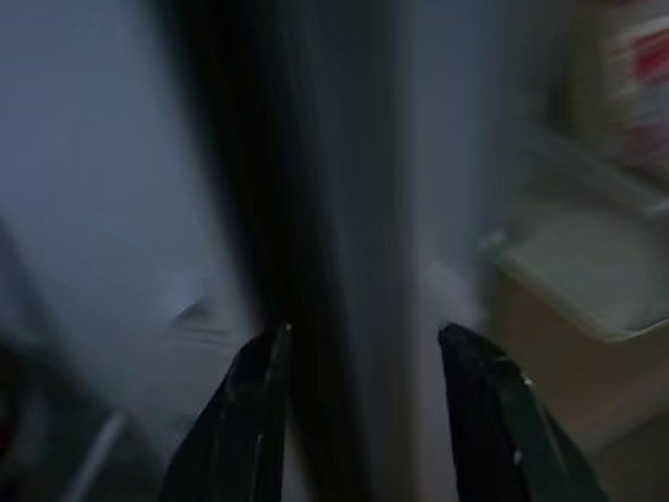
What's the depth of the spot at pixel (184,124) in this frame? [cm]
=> Approximately 18.8 cm.
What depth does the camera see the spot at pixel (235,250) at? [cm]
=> Depth: 22.5 cm.
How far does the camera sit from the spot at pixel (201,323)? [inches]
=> Around 10.0 in.
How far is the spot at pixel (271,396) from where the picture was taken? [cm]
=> I'd estimate 8.3 cm.
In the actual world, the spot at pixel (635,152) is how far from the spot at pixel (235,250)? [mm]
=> Best guess: 155 mm.
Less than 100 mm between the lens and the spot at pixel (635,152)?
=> no
